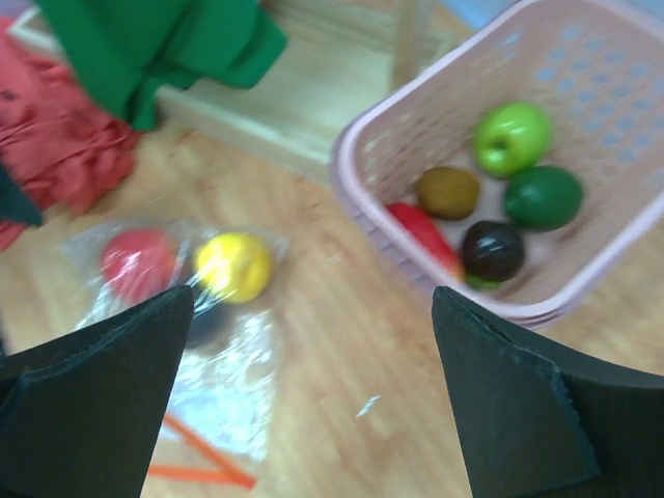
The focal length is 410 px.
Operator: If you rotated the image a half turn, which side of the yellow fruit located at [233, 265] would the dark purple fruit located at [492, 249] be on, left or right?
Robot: left
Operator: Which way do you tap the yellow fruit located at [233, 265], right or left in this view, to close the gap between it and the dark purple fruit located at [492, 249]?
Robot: right
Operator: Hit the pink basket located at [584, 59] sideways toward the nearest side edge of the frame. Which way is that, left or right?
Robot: right
